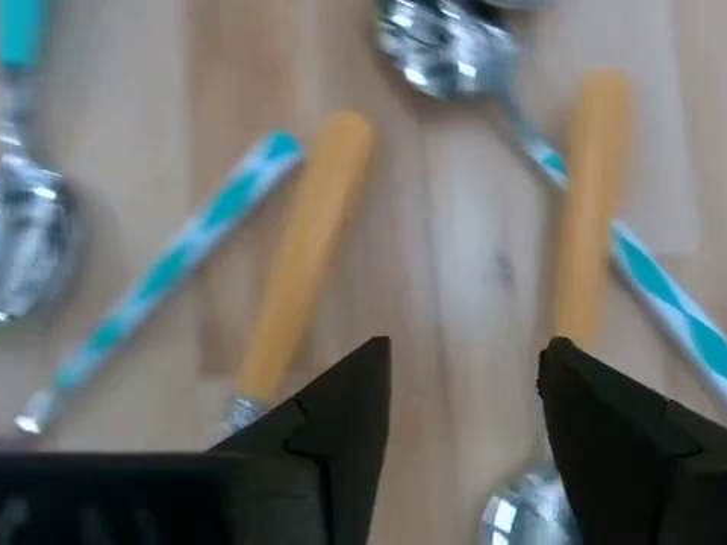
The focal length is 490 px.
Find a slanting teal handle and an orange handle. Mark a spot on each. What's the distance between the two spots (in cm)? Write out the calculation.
Slanting teal handle: at (14, 40), depth ≈ 15.3 cm
Orange handle: at (338, 165), depth ≈ 15.9 cm
Difference in the image plane ≈ 10.8 cm
Depth difference = 15.9 − 15.3 = 0.6 cm
Total distance = √(difference in the image plane² + depth difference²) = √(10.8² + 0.6²) = 10.8 cm
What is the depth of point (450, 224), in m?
0.167
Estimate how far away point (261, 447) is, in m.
0.060
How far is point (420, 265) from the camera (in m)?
0.165
